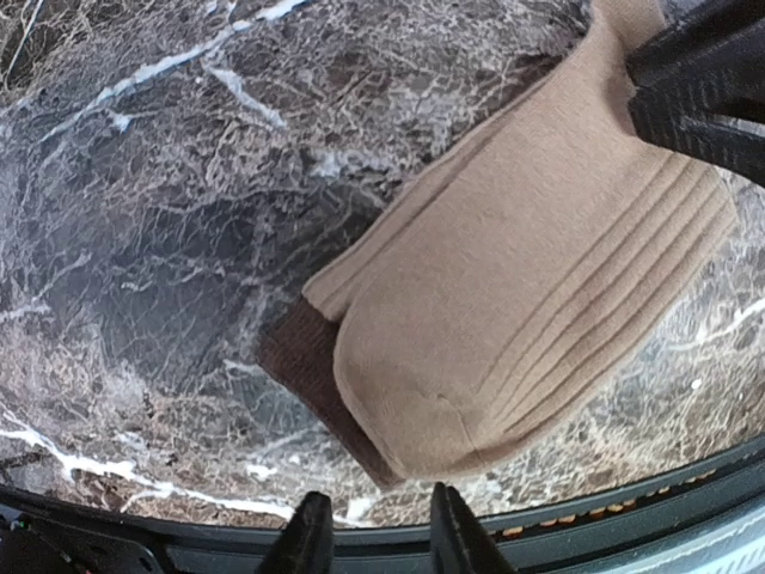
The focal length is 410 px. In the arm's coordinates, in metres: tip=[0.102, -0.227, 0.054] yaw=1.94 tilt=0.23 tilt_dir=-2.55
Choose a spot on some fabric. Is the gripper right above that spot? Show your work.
Fabric: pixel (524, 266)
Where the gripper would land: (385, 435)
Offset right in the image ≈ 0.040 m
Offset up in the image ≈ 0.052 m
Image right, in the arm's axes = (cos(yaw), sin(yaw)) = (cos(1.94), sin(1.94)) = (-0.361, 0.933)
Image up, in the arm's axes = (-sin(yaw), cos(yaw)) = (-0.933, -0.361)
Move = offset right * image right + offset up * image up = 0.040 * (-0.361, 0.933) + 0.052 * (-0.933, -0.361) = (-0.063, 0.019) m
Target = tip + move = (0.102, -0.227) + (-0.063, 0.019) = (0.039, -0.208) m
Distance to move = sqrt((-0.063)^2 + 0.019^2) = 0.066 m
Lined up (within 0.02 m)? 0.066 >= 0.02, so no
